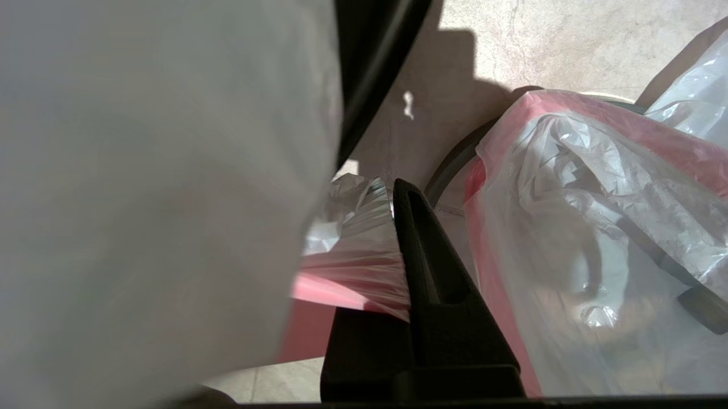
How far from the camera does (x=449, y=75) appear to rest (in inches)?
12.27
